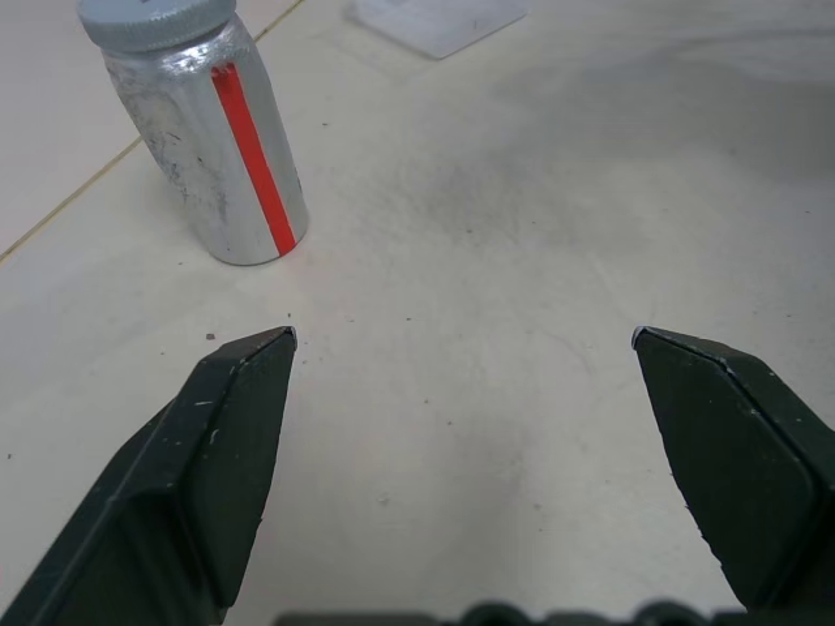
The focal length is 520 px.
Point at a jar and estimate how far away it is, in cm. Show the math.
Position in the image: (217, 136)
Edges: (147, 145), (270, 82)
Apparent size = sqrt((270 - 147)^2 + (145 - 82)^2) = 138 px
Real size ≈ 5.2 cm
Distance = focal length * real size / apparent size = 520 * 5.2 / 138 = 19.6 cm
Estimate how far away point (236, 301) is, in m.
0.224
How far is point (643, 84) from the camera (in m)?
0.299
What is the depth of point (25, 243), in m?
0.252
